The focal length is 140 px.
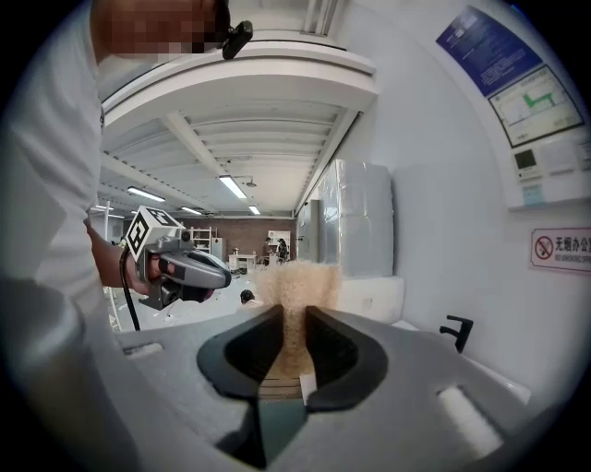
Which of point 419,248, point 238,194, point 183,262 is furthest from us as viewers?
point 238,194

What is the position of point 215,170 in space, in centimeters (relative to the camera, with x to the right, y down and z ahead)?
(-154.4, -123.0, 230.5)

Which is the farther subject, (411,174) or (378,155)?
(378,155)

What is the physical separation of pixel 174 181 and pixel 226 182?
1.835m

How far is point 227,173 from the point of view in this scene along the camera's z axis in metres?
2.768

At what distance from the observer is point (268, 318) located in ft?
0.282

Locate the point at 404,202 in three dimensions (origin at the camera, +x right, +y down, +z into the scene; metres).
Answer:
(0.627, -0.189, 0.691)

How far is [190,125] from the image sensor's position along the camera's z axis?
1265 mm

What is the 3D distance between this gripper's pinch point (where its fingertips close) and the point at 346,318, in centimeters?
4.7

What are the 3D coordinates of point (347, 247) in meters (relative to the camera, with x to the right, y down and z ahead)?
(0.269, 0.069, 0.712)

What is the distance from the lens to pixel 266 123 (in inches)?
57.68

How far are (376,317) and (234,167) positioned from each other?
313.0 cm

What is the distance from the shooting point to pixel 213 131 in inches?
58.64

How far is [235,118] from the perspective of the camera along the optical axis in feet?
4.386

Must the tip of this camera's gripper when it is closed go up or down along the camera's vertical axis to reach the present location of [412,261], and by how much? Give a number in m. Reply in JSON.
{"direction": "down", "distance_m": 0.092}

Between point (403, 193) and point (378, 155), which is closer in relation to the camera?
point (403, 193)

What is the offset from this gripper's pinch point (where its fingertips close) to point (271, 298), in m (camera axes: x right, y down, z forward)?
(-0.014, 0.001, 0.005)

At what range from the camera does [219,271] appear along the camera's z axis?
17.4 centimetres

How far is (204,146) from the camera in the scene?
1.728 m

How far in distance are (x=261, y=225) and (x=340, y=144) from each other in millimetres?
3654

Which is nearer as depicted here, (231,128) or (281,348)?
(281,348)

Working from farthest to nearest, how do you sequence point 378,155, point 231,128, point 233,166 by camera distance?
point 233,166 > point 231,128 > point 378,155

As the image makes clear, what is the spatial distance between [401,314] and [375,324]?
90.1 cm

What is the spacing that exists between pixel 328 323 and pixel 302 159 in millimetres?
2687

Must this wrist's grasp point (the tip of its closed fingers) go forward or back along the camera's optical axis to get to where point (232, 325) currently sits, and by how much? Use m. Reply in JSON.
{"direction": "back", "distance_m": 0.042}

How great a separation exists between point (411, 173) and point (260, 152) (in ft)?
7.262

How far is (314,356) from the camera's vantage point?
0.091 metres
